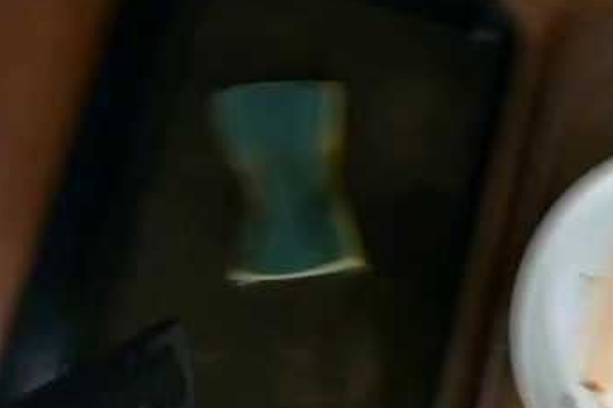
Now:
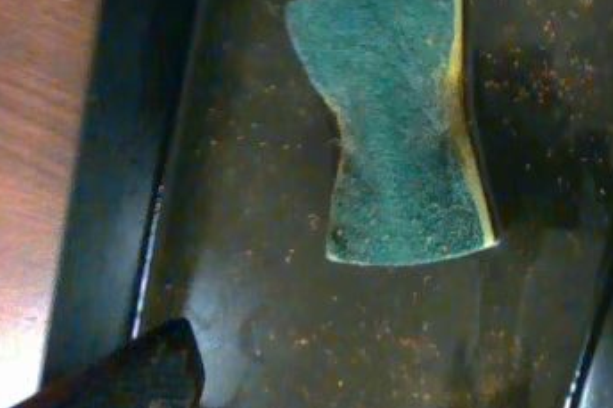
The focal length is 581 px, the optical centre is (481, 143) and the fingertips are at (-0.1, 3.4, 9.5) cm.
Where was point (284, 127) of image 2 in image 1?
[203, 184]
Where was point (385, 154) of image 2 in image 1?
[280, 197]
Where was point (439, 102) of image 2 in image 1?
[319, 164]
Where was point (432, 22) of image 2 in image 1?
[318, 109]
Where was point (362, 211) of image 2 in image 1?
[262, 236]
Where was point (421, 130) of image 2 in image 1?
[306, 182]
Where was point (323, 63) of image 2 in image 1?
[236, 135]
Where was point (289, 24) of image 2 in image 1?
[214, 108]
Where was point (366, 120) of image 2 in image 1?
[266, 174]
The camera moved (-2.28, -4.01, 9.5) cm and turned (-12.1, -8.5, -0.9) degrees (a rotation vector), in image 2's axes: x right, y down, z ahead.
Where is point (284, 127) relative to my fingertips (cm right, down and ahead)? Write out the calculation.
Same point in image 1: (203, 184)
Lens distortion: small
Corrected for the turn = (203, 184) rotated by (12.1, 8.5, 0.9) degrees = (301, 58)
Parallax in y = 58 - 127 = -69 px
Pixels from centre = 58 - 143 = -85 px
Depth = (focal length * move down - pixels from centre * move ahead) / parallax = (581 * (-4.01) - (-85) * 9.5) / (-69) = (-2329.81 - (-807.5)) / (-69) = -1522.31 / (-69) = 22.1 cm
Right of the camera = (x - centre x) * depth / focal length = (284 - 481) * 22.1 / 581 = -7.5 cm
Down from the camera = (y - centre y) * depth / focal length = (127 - 143) * 22.1 / 581 = -0.6 cm
Offset = (right, down, depth) - fingertips = (-7.5, -0.6, 22.1) - (-0.1, 3.4, 9.5) = (-7.4, -4.0, 12.6) cm
Between the fingers? no
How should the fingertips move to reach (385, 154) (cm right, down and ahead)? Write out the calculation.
Same point in image 1: (280, 197)
Lens distortion: small
Corrected for the turn = (280, 197) rotated by (12.1, 8.5, 0.9) degrees = (372, 71)
Parallax in y = 71 - 154 = -83 px
Pixels from centre = 71 - 143 = -72 px
Depth = (focal length * move down - pixels from centre * move ahead) / parallax = (581 * (-4.01) - (-72) * 9.5) / (-83) = (-2329.81 - (-684)) / (-83) = -1645.81 / (-83) = 19.8 cm
Right of the camera = (x - centre x) * depth / focal length = (385 - 481) * 19.8 / 581 = -3.3 cm
Down from the camera = (y - centre y) * depth / focal length = (154 - 143) * 19.8 / 581 = 0.4 cm
Offset = (right, down, depth) - fingertips = (-3.3, 0.4, 19.8) - (-0.1, 3.4, 9.5) = (-3.2, -3.0, 10.3) cm
Between the fingers? no
